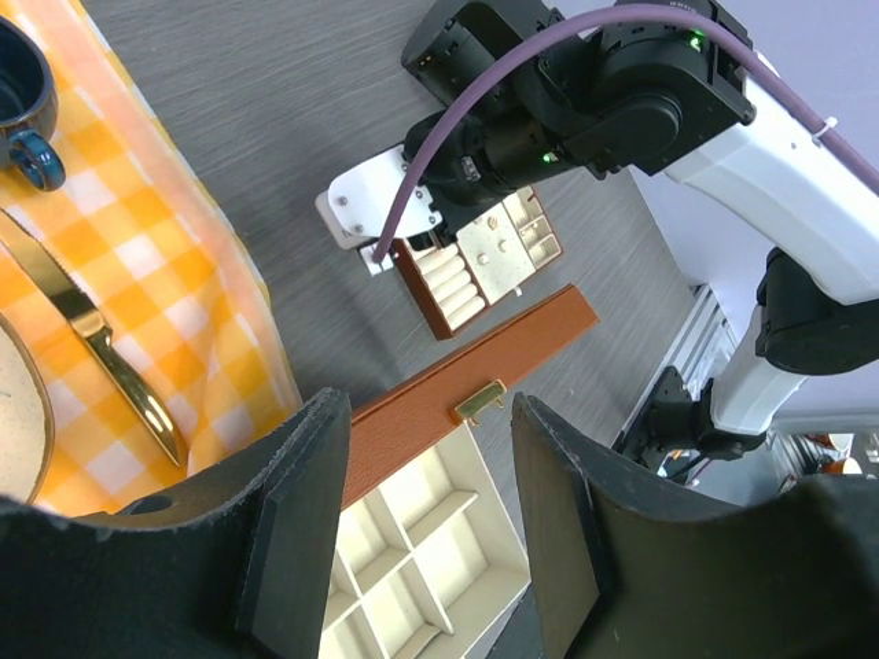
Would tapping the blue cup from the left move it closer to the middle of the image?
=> yes
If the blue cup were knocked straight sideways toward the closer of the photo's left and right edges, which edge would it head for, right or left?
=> left
